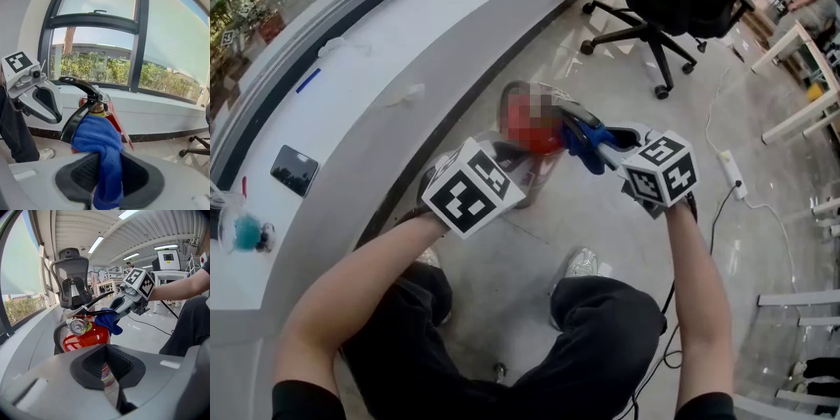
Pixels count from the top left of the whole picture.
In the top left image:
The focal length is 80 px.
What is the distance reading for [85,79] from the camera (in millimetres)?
794

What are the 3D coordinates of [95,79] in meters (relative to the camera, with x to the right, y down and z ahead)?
(-0.098, -0.264, 0.798)

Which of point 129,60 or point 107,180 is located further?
point 129,60

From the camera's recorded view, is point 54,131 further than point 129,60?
No

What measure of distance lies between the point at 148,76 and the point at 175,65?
1.475 feet

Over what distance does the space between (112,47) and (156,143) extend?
1.027m

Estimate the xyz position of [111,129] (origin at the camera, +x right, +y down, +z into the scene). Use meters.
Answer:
(0.008, 0.031, 0.097)

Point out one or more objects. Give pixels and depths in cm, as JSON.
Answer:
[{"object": "blue cloth", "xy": [98, 139], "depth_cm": 9.1}]

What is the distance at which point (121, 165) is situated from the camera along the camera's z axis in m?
0.082

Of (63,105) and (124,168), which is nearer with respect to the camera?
(124,168)

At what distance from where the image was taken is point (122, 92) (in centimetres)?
65.3

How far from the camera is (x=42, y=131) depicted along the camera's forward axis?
55.0cm

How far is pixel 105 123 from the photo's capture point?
0.330ft

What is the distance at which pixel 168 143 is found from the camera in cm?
58.8

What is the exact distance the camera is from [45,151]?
398mm

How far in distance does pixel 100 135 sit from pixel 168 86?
3.670ft

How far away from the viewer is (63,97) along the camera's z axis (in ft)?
1.560

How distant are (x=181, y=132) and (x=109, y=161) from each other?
1055mm
